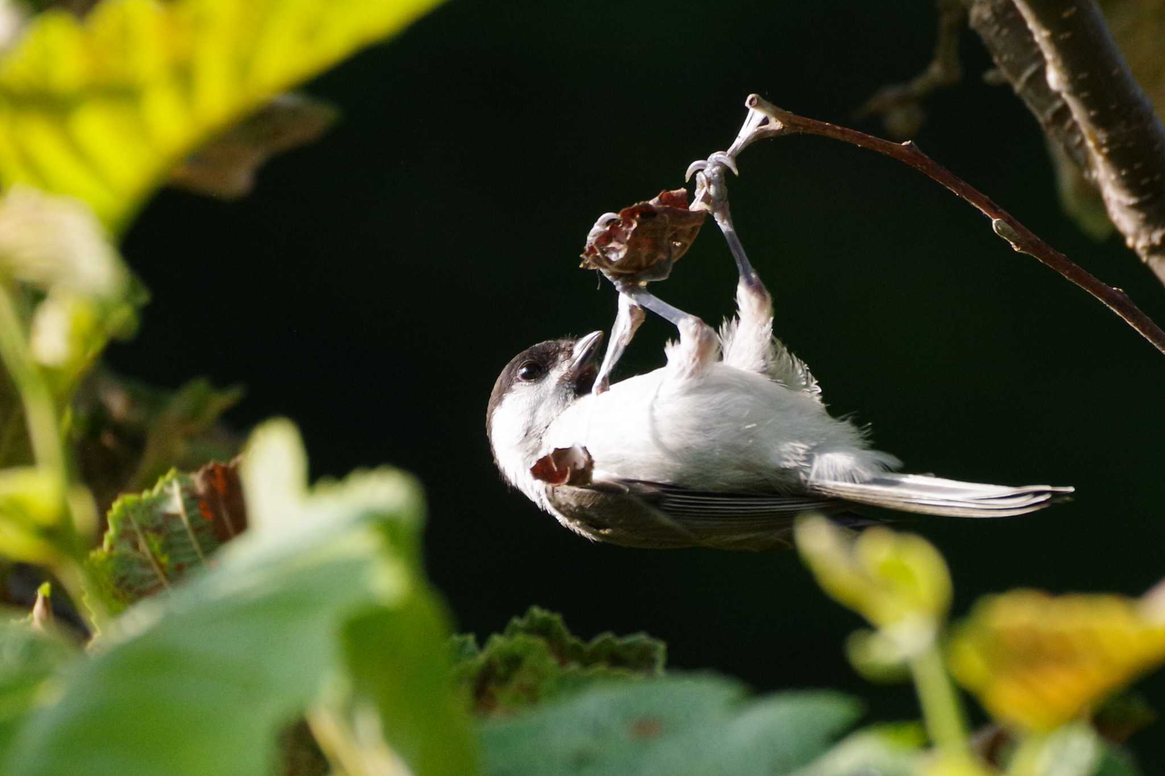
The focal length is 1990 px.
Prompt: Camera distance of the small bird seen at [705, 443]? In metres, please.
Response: 0.37 metres

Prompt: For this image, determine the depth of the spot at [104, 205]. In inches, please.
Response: 7 inches

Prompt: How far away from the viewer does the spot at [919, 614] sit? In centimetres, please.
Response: 17 centimetres

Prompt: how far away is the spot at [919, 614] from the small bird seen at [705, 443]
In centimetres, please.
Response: 20 centimetres

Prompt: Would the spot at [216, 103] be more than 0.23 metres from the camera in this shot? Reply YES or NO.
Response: NO

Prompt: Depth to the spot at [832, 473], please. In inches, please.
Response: 14 inches

